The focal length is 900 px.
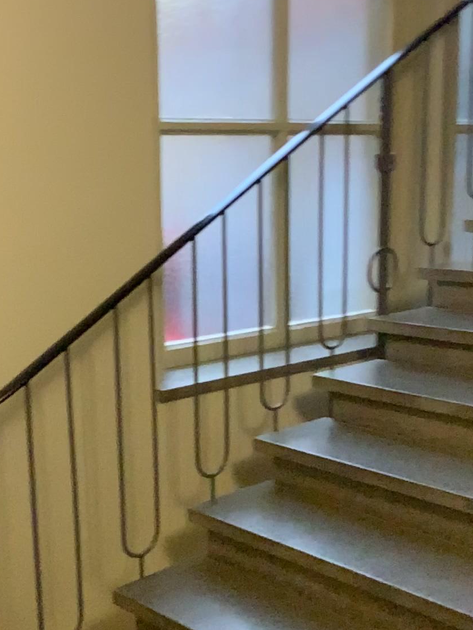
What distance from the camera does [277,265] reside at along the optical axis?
3.31 m

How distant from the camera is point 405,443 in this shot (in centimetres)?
296

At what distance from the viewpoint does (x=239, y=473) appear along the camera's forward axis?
3.31 m

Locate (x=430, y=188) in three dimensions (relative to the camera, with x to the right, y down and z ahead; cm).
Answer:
(87, -56, 413)

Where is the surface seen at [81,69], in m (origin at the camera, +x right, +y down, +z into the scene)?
(-0.47, -0.74, 2.74)

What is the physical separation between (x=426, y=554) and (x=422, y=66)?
7.72ft

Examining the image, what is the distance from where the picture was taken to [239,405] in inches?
131

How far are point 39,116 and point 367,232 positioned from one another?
1356 millimetres

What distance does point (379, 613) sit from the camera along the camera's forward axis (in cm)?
236

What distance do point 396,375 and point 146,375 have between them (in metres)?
0.89

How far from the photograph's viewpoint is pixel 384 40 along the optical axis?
3.94 metres

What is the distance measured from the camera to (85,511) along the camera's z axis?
2892 millimetres

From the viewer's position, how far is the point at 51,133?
269 centimetres

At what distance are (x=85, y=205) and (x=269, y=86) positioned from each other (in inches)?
43.0

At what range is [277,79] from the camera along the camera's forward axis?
3558 mm

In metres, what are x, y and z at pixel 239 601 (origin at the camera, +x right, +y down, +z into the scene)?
(0.01, 0.82, 2.56)
